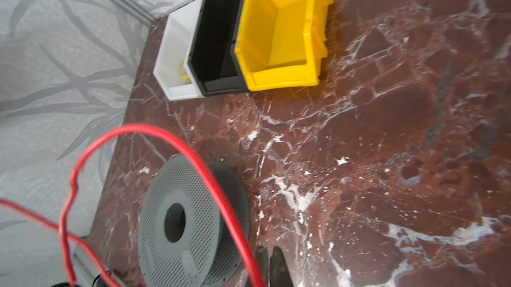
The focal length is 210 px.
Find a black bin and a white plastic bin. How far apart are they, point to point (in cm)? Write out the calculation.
Black bin: at (215, 67), depth ≈ 43.3 cm
White plastic bin: at (179, 87), depth ≈ 45.2 cm
Offset in the image plane ≈ 8.8 cm
Depth offset = 45.2 - 43.3 = 1.9 cm
Distance = sqrt(offset in the image plane^2 + depth offset^2) = sqrt(8.8^2 + 1.9^2) = 9.0 cm
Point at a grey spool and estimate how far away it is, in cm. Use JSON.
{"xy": [186, 262], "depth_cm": 29.0}
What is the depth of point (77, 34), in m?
0.631
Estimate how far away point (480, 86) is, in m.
0.216
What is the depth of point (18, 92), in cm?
54.3
